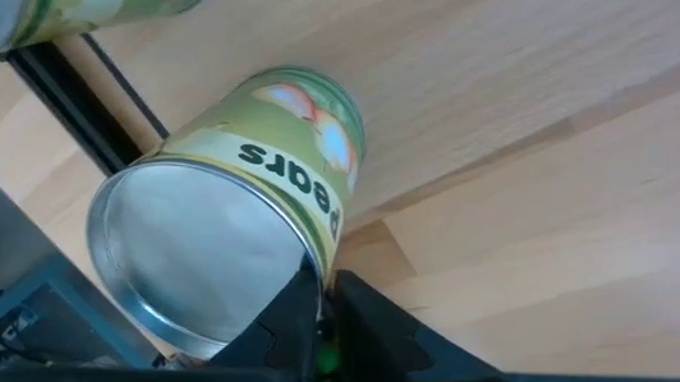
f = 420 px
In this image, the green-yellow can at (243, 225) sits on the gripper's left.
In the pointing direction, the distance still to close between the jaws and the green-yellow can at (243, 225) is 1 centimetre.
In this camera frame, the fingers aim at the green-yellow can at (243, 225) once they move up.
